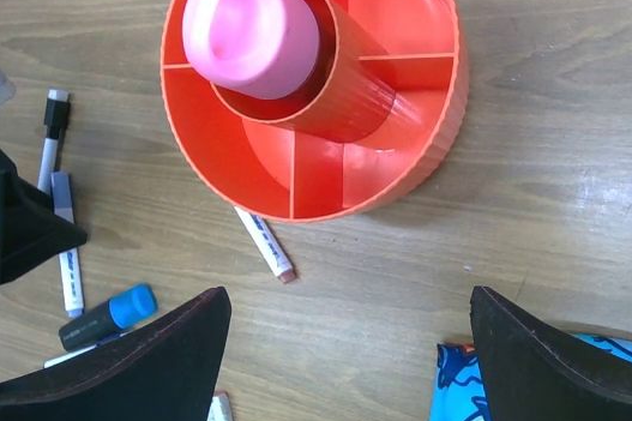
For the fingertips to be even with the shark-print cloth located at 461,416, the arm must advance 0.4 inches.
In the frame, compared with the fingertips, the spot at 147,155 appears higher.
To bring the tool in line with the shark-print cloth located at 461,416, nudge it right.
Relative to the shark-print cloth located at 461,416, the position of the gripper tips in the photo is higher.
